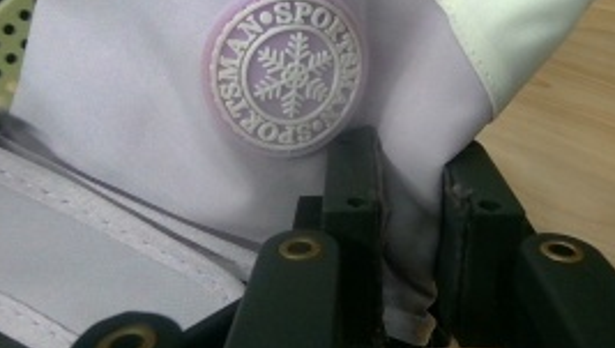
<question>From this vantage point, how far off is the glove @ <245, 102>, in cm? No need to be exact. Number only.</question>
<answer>9</answer>
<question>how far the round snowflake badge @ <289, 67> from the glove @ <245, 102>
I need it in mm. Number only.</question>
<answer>10</answer>
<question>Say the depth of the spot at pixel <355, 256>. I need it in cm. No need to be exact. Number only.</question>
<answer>8</answer>
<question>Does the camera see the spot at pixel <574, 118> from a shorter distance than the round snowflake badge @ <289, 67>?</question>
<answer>no</answer>
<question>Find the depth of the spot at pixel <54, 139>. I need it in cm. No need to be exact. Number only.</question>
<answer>10</answer>
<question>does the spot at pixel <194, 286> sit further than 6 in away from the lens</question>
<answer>no</answer>
